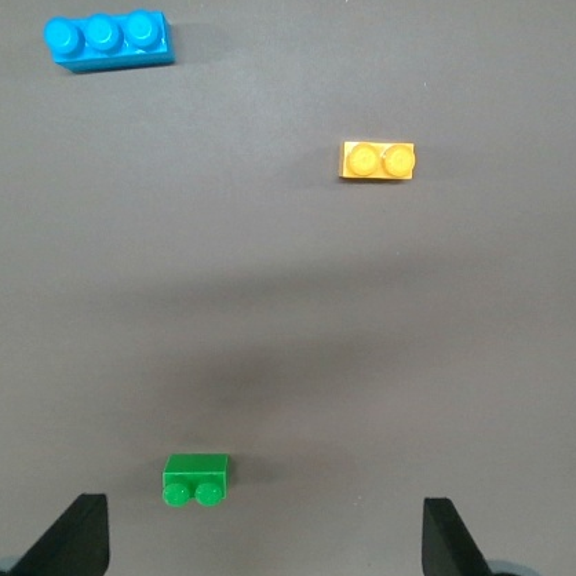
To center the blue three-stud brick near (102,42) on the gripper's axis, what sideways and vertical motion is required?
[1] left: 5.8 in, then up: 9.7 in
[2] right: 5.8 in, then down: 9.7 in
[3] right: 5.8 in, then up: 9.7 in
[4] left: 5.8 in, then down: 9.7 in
1
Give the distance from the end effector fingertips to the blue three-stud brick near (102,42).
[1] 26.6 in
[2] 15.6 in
2
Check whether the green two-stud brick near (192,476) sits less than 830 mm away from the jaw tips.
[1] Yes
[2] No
1
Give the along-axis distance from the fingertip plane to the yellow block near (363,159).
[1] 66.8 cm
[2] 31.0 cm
2
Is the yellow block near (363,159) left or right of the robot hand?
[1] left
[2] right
2
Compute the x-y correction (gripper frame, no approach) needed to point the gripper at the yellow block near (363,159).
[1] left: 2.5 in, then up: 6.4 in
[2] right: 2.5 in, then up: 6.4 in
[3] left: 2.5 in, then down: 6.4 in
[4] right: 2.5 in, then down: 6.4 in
2
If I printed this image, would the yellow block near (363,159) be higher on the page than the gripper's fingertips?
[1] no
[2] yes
2
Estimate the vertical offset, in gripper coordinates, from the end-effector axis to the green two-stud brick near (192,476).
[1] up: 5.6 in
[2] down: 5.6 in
2
